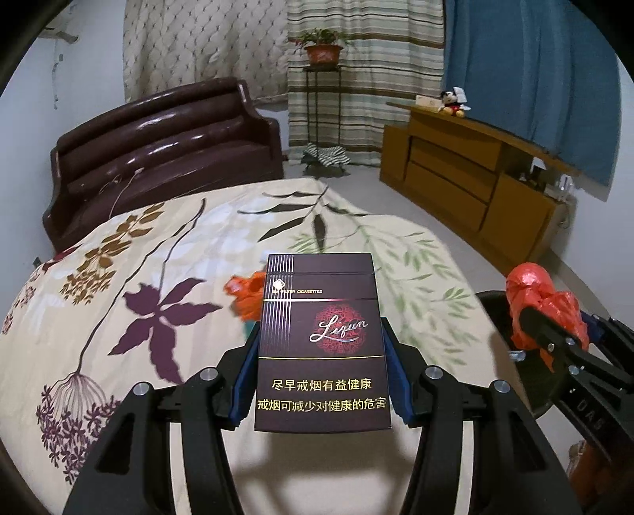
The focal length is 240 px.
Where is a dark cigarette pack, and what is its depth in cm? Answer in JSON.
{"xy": [322, 374], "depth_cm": 9.0}
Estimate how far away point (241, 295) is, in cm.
19.0
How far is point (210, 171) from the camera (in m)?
1.433
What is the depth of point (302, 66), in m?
1.637
